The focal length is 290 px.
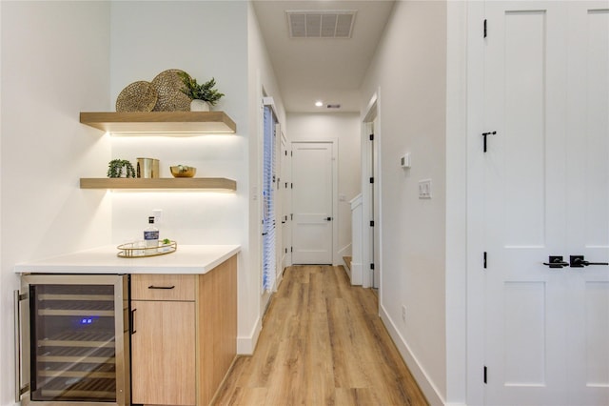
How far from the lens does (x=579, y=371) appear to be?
154 centimetres

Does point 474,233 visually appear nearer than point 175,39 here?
Yes

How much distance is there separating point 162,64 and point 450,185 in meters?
2.28

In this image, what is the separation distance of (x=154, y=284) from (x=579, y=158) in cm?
239

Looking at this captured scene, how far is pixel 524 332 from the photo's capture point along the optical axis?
1.54 metres

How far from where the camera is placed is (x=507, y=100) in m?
1.52

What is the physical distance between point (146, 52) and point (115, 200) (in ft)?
3.92

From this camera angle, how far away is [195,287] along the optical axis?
1.57 m

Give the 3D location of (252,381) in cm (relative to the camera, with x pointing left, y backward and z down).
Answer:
(35, -195, 122)

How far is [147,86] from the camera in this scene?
6.96 ft

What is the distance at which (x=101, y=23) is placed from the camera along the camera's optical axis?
216 cm

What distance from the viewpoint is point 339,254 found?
5414mm

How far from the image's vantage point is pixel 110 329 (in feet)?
5.00

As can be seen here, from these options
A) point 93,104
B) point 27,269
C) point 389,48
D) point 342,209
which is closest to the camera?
point 27,269

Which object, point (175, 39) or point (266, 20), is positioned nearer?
point (175, 39)

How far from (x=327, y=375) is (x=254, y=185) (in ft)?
5.03

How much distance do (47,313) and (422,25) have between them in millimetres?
2835

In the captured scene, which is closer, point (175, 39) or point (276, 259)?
point (175, 39)

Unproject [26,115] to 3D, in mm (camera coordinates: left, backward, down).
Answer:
(1534, -1573, -480)

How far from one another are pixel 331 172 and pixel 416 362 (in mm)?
3856

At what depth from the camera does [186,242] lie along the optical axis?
7.35ft

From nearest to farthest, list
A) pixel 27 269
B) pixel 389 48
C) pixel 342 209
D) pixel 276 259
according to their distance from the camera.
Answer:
pixel 27 269 → pixel 389 48 → pixel 276 259 → pixel 342 209

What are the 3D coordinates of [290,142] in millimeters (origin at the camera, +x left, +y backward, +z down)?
(262, -5410, -1145)
